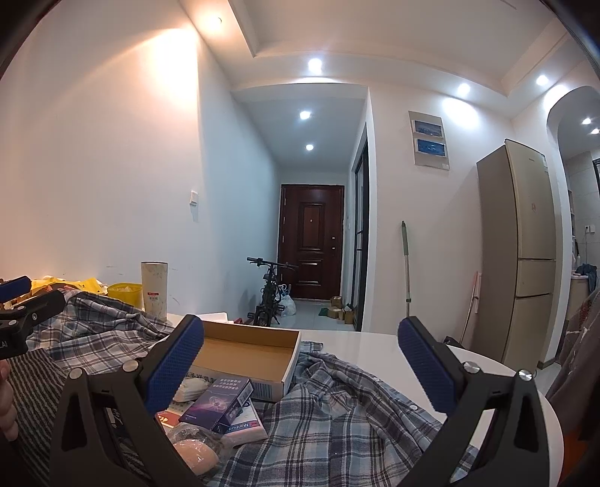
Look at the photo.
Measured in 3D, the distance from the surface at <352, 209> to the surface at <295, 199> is 4.3 ft.
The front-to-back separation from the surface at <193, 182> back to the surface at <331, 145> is 5.3 ft.
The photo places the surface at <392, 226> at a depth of 5.0 ft.
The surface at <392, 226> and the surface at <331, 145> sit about 6.7 ft from each other.
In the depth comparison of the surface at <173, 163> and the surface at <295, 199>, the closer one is the surface at <173, 163>.
